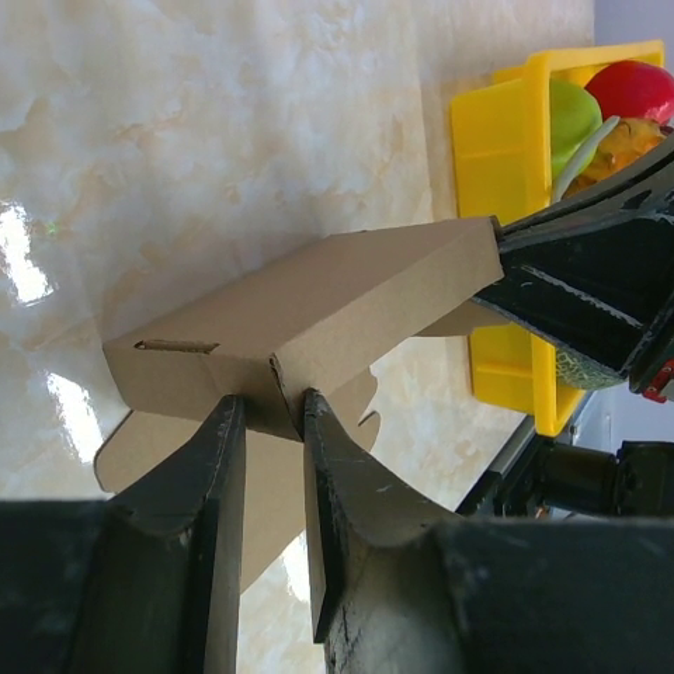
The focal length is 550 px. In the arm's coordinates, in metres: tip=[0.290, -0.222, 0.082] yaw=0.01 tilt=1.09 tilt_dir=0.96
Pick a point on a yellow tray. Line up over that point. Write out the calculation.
Yellow tray: pixel (499, 120)
Going straight down, the gripper lands at: (274, 408)
Offset right in the image: about 0.229 m
Offset up in the image: about 0.136 m
Image right, in the arm's axes = (cos(yaw), sin(yaw)) = (cos(0.01), sin(0.01)) = (1.000, 0.010)
Image up, in the arm's axes = (-sin(yaw), cos(yaw)) = (-0.010, 1.000)
Move = offset right * image right + offset up * image up = 0.229 * (1.000, 0.010) + 0.136 * (-0.010, 1.000) = (0.228, 0.138) m
New position = tip + move = (0.290, -0.222) + (0.228, 0.138) = (0.518, -0.084) m
Distance to move = sqrt(0.228^2 + 0.138^2) = 0.267 m
Lined up before the move (within 0.02 m)? 0.267 >= 0.02, so no
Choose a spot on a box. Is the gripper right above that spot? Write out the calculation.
Box: pixel (302, 323)
Going straight down, the gripper lands at: (274, 408)
Offset right in the image: about 0.007 m
Offset up in the image: about 0.023 m
Image right, in the arm's axes = (cos(yaw), sin(yaw)) = (cos(0.01), sin(0.01)) = (1.000, 0.010)
Image up, in the arm's axes = (-sin(yaw), cos(yaw)) = (-0.010, 1.000)
Move = offset right * image right + offset up * image up = 0.007 * (1.000, 0.010) + 0.023 * (-0.010, 1.000) = (0.007, 0.023) m
New position = tip + move = (0.290, -0.222) + (0.007, 0.023) = (0.297, -0.199) m
Distance to move = sqrt(0.007^2 + 0.023^2) = 0.024 m
Lined up (within 0.02 m)? 0.024 >= 0.02, so no
